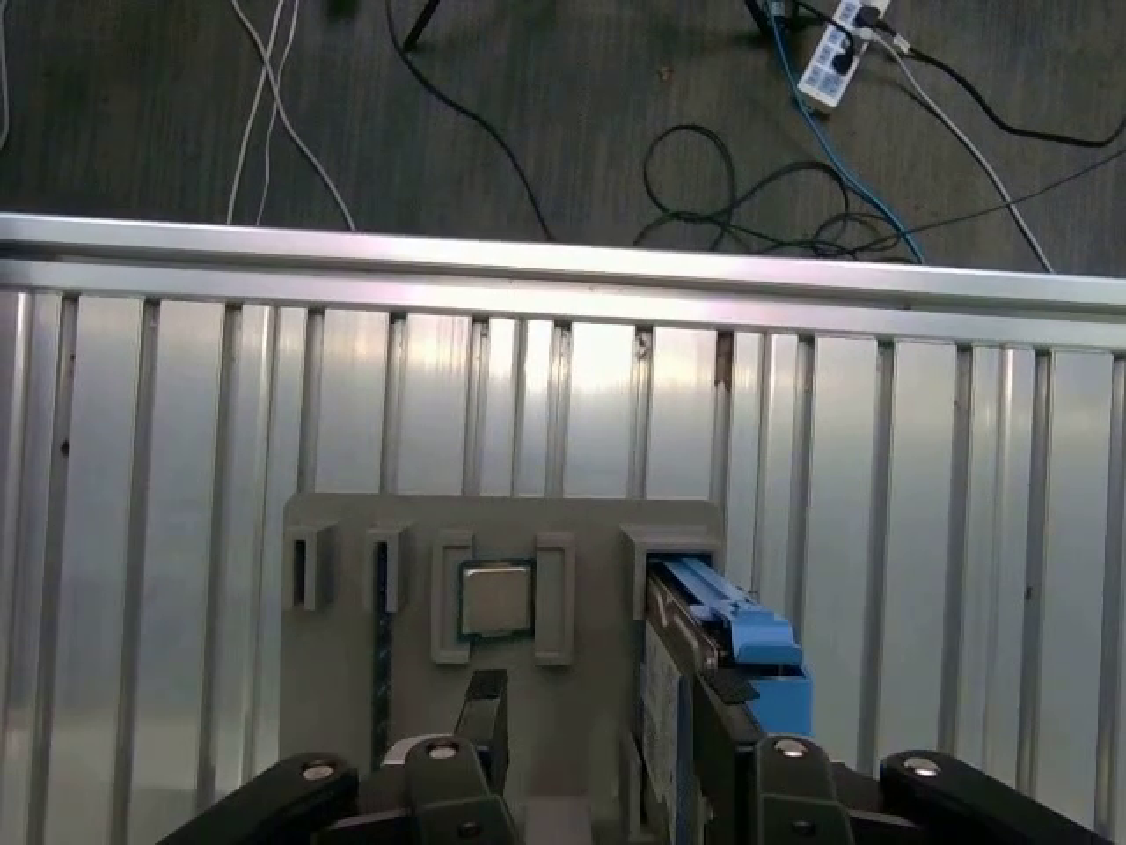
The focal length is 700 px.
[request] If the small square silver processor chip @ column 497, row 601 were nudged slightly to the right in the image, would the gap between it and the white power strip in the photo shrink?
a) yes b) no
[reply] a)
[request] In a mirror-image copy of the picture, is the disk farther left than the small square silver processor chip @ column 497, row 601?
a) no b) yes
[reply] b)
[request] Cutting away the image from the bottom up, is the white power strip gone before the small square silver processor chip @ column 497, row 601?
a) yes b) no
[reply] b)
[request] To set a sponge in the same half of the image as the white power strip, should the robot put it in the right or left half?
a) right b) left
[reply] a)
